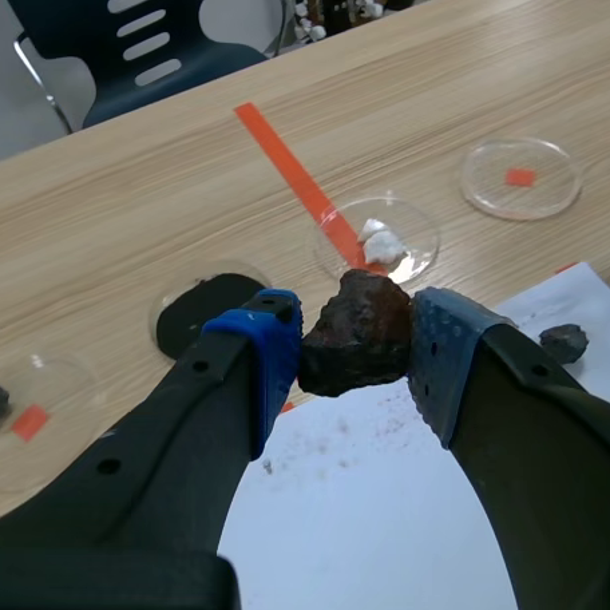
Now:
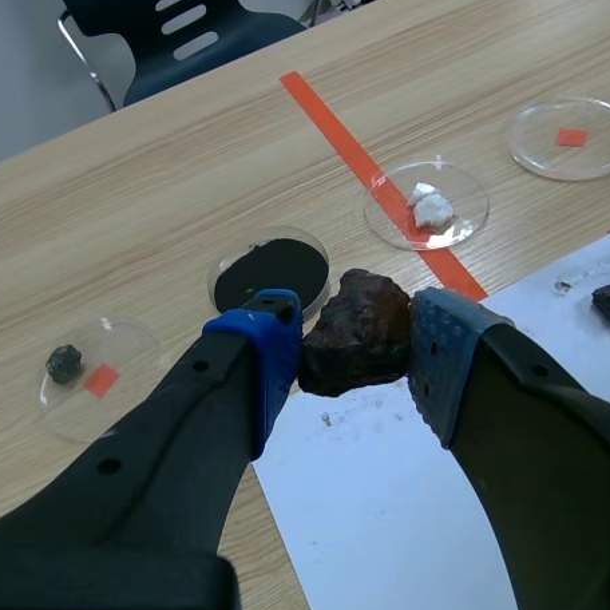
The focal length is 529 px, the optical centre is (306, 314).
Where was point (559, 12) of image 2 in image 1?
[509, 55]
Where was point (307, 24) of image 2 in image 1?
[270, 56]
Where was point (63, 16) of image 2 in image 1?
[20, 38]
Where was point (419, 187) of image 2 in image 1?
[369, 224]
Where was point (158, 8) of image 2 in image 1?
[120, 34]
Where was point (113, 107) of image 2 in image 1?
[69, 130]
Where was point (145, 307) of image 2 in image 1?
[82, 343]
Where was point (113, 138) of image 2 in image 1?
[59, 164]
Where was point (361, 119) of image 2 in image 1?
[314, 153]
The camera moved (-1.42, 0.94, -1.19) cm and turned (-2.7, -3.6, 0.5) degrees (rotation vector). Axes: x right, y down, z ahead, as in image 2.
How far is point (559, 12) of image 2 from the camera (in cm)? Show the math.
Same point in image 1: (509, 55)
Lens distortion: small
Without the rotation = (509, 55) rotated by (2.7, 3.6, -0.5) degrees = (551, 14)
Disparity in x = 551 - 559 = -8 px, too small to triangulate
Depth ≈ 50.5 cm
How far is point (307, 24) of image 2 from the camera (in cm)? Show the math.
Same point in image 1: (270, 56)
Lens distortion: small
Without the rotation = (270, 56) rotated by (2.7, 3.6, -0.5) degrees = (300, 25)
Disparity in x = 300 - 307 = -7 px, too small to triangulate
Depth ≈ 130.5 cm
